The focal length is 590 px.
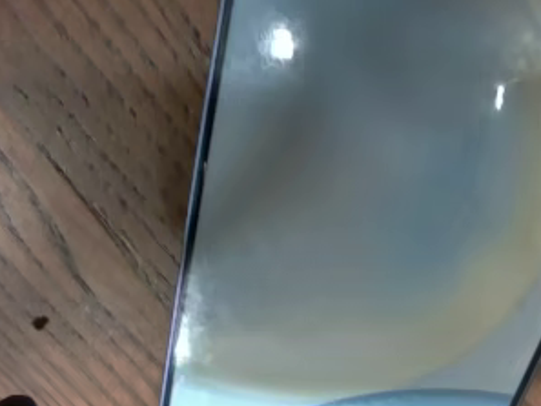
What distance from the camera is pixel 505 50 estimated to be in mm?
94

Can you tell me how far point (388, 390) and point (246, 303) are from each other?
0.036 m

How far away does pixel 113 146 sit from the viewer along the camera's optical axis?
0.119 metres

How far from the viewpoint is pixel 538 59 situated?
94 millimetres

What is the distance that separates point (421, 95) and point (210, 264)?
5.1 cm

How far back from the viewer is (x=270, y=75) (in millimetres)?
102

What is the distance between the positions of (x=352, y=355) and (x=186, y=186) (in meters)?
0.048

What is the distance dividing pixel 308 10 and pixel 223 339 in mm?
67

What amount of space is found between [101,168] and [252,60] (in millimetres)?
40

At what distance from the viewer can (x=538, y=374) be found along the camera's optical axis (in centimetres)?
12.7

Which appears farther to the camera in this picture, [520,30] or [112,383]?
[112,383]

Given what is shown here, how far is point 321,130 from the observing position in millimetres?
105

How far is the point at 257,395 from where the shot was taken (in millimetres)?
127

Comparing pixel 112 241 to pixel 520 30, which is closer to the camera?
pixel 520 30

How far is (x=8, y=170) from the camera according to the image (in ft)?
0.405

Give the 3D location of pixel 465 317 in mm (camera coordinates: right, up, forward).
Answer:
(39, -23, 114)

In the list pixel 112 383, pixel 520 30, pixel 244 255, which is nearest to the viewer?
pixel 520 30

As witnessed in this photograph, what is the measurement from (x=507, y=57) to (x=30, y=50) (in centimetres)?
8.5

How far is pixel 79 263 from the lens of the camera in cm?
13.0

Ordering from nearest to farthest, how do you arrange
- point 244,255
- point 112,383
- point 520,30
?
point 520,30, point 244,255, point 112,383

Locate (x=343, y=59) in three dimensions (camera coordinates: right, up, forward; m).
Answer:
(0.012, 0.024, 0.099)

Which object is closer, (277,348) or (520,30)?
(520,30)

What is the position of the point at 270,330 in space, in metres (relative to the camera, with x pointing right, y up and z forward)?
(0.000, -0.026, 0.121)
